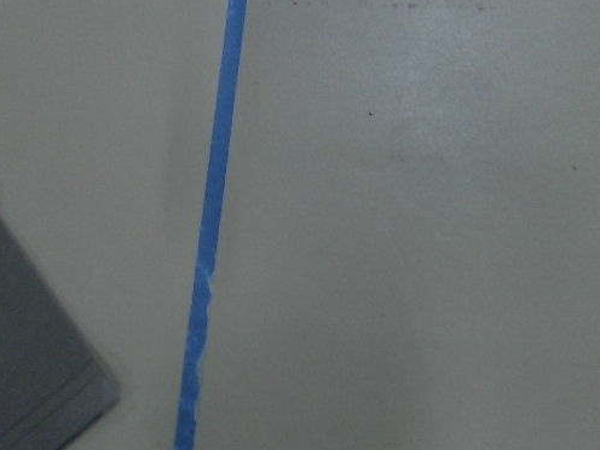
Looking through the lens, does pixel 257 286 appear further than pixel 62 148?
No

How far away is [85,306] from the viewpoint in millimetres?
286

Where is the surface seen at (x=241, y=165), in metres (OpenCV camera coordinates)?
(-0.030, -0.031, 0.285)

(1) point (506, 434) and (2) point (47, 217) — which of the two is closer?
(1) point (506, 434)

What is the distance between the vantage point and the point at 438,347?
264 mm

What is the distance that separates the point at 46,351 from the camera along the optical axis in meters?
0.285

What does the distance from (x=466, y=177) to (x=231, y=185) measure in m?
0.117

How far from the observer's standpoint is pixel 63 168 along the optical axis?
29.6cm

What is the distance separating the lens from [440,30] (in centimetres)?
28.1

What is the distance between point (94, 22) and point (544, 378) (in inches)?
11.52

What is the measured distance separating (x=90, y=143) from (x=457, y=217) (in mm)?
194

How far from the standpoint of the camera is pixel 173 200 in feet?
0.942

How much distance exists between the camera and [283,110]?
0.286 m

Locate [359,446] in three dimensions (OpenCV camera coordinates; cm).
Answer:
(2.8, 10.2, 26.3)

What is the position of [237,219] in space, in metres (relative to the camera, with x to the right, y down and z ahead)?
(-0.031, -0.003, 0.282)

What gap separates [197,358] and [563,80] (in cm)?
22.5

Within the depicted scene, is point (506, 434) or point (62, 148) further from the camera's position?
point (62, 148)

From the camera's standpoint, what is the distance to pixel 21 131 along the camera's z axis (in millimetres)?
302

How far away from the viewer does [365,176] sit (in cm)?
27.7

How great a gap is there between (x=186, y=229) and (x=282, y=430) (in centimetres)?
10.8

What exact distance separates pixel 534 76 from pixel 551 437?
169 mm
